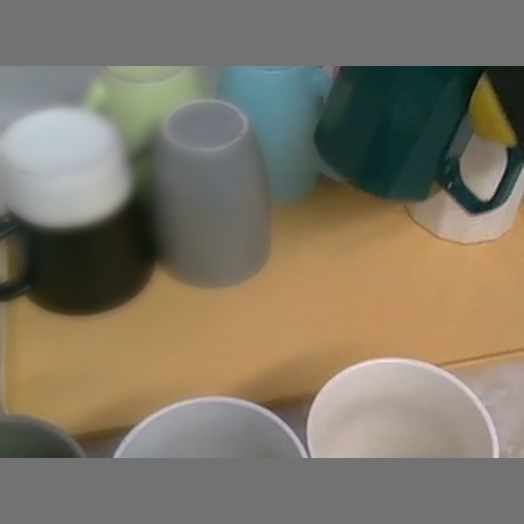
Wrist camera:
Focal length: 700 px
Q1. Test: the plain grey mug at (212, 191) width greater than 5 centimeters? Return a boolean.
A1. True

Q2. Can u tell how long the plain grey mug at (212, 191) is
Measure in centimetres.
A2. 11.8 centimeters

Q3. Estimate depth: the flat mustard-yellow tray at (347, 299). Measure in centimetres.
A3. 47.0 centimeters

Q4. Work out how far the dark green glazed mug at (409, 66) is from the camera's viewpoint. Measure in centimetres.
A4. 33.1 centimeters

